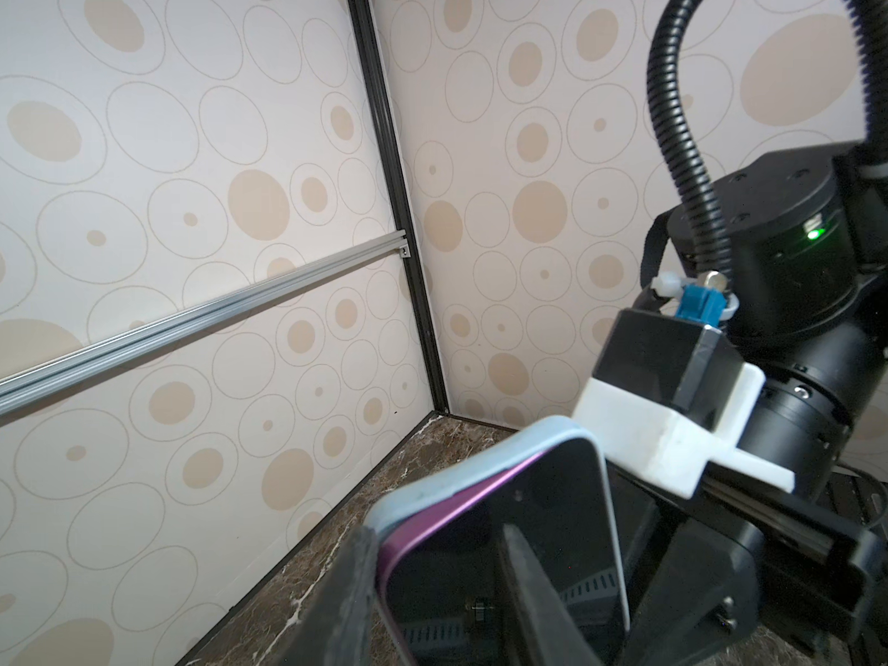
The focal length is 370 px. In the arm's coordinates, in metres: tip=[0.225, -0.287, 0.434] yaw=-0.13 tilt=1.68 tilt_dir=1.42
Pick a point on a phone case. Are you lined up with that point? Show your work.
Phone case: pixel (454, 479)
Spot straight below the gripper: (431, 548)
Error right in the picture ≈ 0.009 m
Error up in the picture ≈ 0.005 m
Picture right, in the arm's axes = (cos(yaw), sin(yaw)) = (cos(-0.13), sin(-0.13)) = (0.992, -0.130)
Picture up, in the arm's axes = (-sin(yaw), cos(yaw)) = (0.130, 0.992)
Move = error right · picture right + error up · picture up = 0.009 · (0.992, -0.130) + 0.005 · (0.130, 0.992) = (0.010, 0.004) m
New position = tip + move = (0.225, -0.287) + (0.010, 0.004) = (0.235, -0.283) m
Length of the move = √(0.010² + 0.004²) = 0.011 m
Lined up (within 0.02 m)? 0.011 < 0.02, so yes
